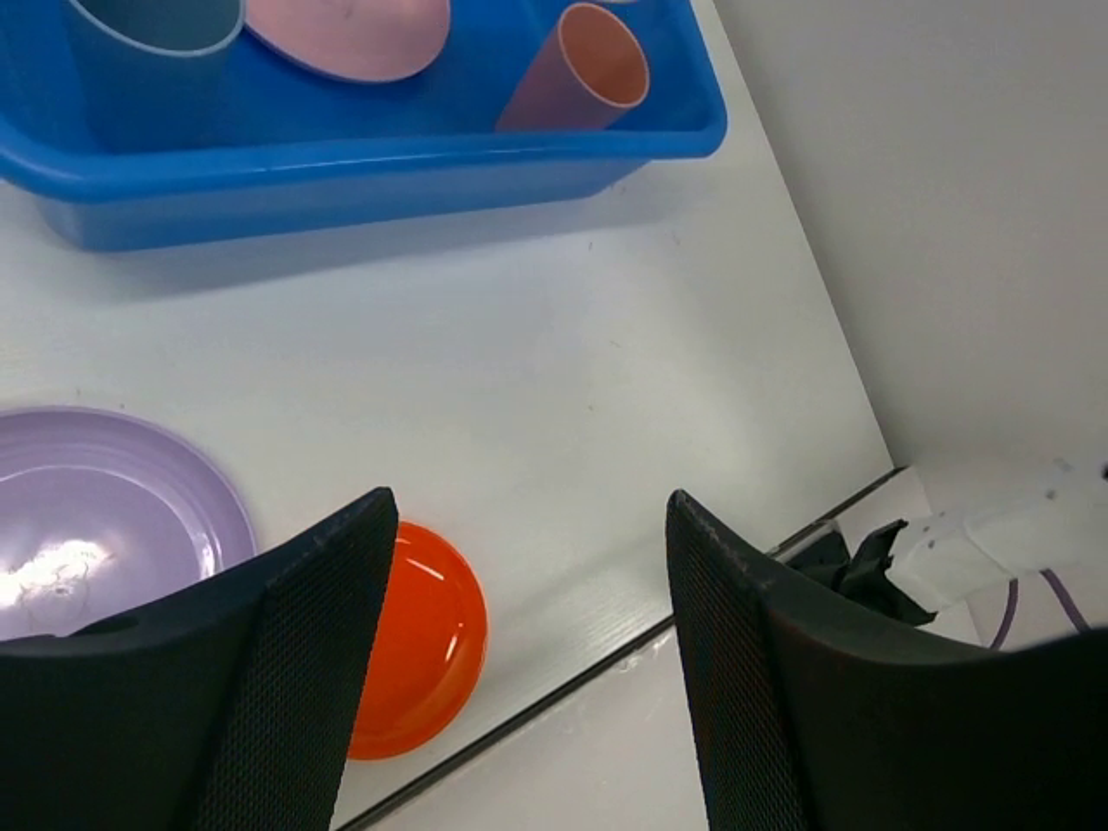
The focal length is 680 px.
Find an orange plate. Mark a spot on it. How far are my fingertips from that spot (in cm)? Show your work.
Where the fingertips would meet: at (526, 498), depth ≈ 14.9 cm
Orange plate: at (433, 631), depth ≈ 47.1 cm
Ahead = object depth - fingertip depth = 47.1 - 14.9 = 32.2 cm
Right of the fingertips ≈ -7.7 cm
Down from the fingertips ≈ 12.8 cm
Total distance = √(ahead² + right² + down²) = √(32.2² + (-7.7)² + 12.8²) = 35.5 cm
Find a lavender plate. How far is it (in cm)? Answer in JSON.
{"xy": [116, 515], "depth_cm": 39.0}
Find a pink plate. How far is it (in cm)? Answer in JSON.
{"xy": [371, 42], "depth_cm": 54.3}
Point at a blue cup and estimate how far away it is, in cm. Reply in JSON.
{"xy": [151, 56], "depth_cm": 33.5}
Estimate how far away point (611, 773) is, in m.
0.526
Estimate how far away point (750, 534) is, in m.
0.675
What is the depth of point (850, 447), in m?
0.802
